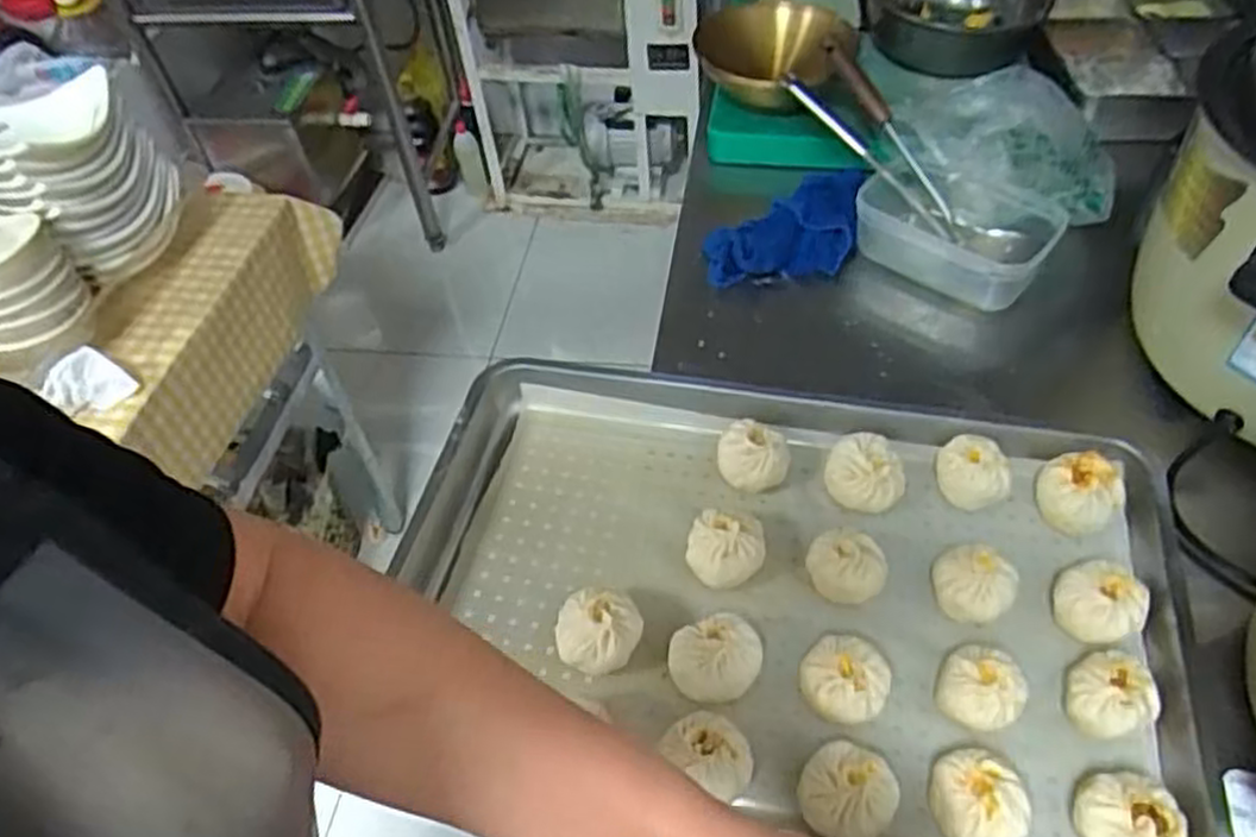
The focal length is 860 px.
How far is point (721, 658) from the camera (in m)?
0.598
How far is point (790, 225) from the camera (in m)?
0.918
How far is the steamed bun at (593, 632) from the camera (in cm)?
63.2
